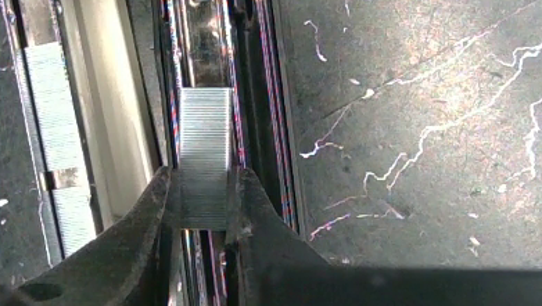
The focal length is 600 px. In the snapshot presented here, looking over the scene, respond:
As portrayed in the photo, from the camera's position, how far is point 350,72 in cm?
18.0

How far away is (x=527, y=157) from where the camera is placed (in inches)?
7.03

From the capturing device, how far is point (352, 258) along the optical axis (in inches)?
7.50

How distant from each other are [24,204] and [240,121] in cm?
8.7

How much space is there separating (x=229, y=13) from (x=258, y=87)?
0.079ft

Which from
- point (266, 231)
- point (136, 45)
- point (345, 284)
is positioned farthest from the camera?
point (136, 45)

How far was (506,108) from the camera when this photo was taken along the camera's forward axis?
17.7cm

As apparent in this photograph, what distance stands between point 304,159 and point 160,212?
3.24 inches

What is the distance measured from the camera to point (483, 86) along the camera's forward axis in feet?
0.578

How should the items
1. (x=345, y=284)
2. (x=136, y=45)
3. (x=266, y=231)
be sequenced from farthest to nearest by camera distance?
1. (x=136, y=45)
2. (x=266, y=231)
3. (x=345, y=284)

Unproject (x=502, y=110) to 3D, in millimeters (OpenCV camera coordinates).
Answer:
(67, -13, 177)

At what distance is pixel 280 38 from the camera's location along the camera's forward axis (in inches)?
6.97

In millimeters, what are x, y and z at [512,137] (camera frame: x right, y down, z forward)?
(70, -5, 178)

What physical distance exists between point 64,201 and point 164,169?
4.2 cm

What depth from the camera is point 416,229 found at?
186mm

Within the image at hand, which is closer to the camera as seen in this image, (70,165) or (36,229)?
(70,165)

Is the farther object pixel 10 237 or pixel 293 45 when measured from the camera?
pixel 10 237

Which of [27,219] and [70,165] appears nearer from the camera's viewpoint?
[70,165]

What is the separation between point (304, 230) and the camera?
0.188 m

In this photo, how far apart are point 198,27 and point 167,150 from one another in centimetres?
4.3

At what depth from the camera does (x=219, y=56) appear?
0.164 metres

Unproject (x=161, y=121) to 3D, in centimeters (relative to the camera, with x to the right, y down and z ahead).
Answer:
(-3.5, -1.0, 18.9)
